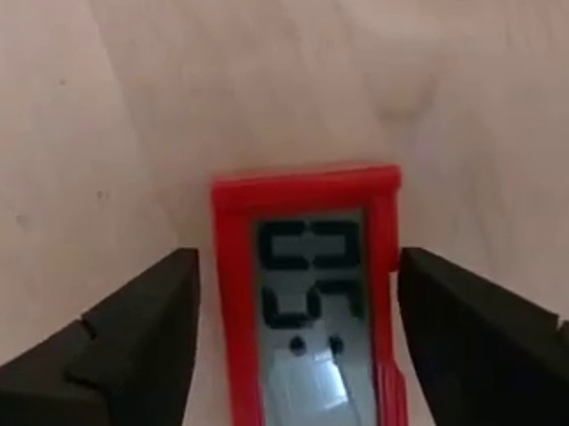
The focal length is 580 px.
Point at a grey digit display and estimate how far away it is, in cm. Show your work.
Location: (313, 283)
Edges: (258, 335), (370, 328)
Size in the image = sqrt((370 - 258)^2 + (335 - 328)^2) = 112 px
Actual size: about 2.2 cm
Depth = focal length * actual size / size in the image = 580 * 2.2 / 112 = 11.4 cm
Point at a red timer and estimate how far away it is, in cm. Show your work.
Location: (304, 223)
Edges: (226, 333), (390, 325)
Size in the image = sqrt((390 - 226)^2 + (333 - 325)^2) = 164 px
Actual size: about 3.2 cm
Depth = focal length * actual size / size in the image = 580 * 3.2 / 164 = 11.3 cm
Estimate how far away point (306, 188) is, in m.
0.110
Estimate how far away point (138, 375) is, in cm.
6.7
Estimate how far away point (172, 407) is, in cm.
8.4
